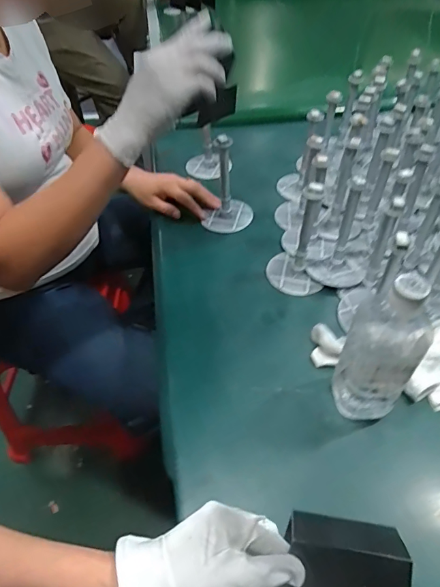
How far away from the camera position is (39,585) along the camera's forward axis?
325 millimetres

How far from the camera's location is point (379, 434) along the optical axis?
18.82 inches

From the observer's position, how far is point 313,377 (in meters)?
0.531

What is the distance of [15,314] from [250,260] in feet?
1.437

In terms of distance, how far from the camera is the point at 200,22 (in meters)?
0.520

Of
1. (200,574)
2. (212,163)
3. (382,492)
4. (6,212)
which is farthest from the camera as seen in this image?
(212,163)

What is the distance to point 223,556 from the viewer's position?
0.321 meters

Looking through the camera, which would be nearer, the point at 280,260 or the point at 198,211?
the point at 280,260

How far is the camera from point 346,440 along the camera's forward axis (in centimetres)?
47.1

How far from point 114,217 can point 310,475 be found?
66.9 cm

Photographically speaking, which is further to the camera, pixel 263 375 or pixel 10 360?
pixel 10 360

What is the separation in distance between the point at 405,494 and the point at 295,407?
0.469 ft

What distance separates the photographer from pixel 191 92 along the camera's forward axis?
50.0cm

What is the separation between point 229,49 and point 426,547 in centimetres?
58.6

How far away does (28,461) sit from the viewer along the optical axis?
3.873ft

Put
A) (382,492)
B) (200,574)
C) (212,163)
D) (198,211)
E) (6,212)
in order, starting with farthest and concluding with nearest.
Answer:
1. (212,163)
2. (198,211)
3. (6,212)
4. (382,492)
5. (200,574)

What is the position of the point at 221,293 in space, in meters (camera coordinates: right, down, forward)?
(0.002, 0.001, 0.639)

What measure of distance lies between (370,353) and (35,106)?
1.992ft

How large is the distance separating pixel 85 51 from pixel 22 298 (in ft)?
4.254

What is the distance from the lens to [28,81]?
656mm

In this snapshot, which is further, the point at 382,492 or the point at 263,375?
the point at 263,375

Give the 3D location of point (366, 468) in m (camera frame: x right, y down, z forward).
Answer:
(0.158, 0.189, 0.450)

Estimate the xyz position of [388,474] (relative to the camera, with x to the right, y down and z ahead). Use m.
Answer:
(0.180, 0.194, 0.446)
